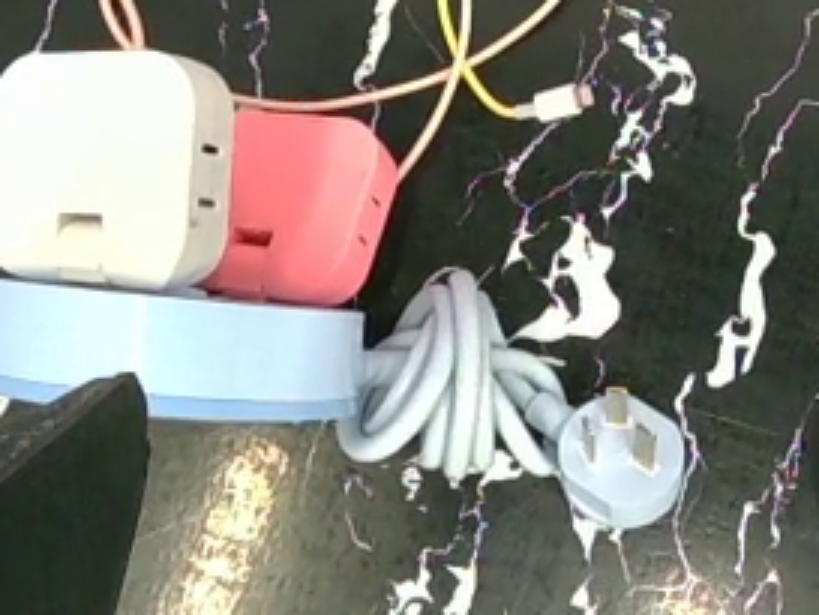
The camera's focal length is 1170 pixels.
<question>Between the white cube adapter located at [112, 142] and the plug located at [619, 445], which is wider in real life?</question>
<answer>The white cube adapter.</answer>
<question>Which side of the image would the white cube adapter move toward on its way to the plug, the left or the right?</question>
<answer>Right.</answer>
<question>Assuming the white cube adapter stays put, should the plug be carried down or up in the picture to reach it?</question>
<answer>Up.</answer>
